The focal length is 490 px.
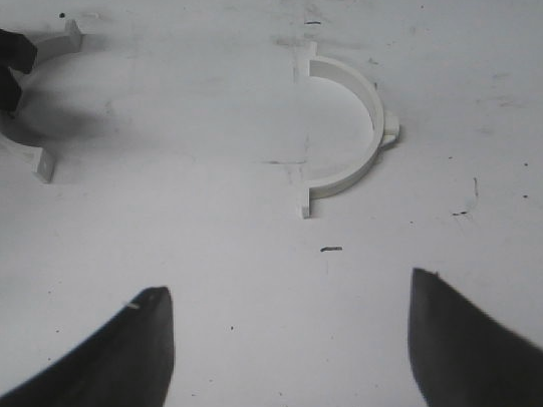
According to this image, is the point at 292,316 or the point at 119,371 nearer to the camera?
the point at 119,371

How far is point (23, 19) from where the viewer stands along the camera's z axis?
46.4 cm

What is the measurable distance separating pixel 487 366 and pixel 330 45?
38.9 cm

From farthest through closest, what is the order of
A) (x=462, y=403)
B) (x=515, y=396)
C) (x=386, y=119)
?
(x=386, y=119)
(x=462, y=403)
(x=515, y=396)

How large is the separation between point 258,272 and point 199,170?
95 mm

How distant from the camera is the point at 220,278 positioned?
353 mm

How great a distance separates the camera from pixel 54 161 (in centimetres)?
39.8

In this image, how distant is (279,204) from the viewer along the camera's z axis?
1.224 ft

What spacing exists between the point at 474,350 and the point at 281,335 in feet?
0.85

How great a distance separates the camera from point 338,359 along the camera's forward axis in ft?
1.07

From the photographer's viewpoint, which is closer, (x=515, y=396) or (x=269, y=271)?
(x=515, y=396)

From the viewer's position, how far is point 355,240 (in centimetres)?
35.7

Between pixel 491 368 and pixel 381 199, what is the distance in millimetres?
296

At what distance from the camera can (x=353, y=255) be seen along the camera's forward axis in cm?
35.3

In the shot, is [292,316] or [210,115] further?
[210,115]

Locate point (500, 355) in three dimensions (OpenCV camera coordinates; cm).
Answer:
(3.7, 2.4, 8.0)

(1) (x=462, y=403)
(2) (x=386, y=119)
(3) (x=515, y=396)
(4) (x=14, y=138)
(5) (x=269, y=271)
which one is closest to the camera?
(3) (x=515, y=396)

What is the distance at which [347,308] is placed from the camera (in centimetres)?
33.8

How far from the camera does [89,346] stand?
89mm

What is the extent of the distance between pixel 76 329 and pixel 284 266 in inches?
5.80

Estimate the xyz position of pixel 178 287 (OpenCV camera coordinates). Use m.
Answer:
(-0.065, 0.059, 0.352)

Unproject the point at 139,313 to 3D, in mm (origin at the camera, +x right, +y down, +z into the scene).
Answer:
(-26, 22, 99)

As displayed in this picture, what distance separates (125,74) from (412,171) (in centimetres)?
25.6
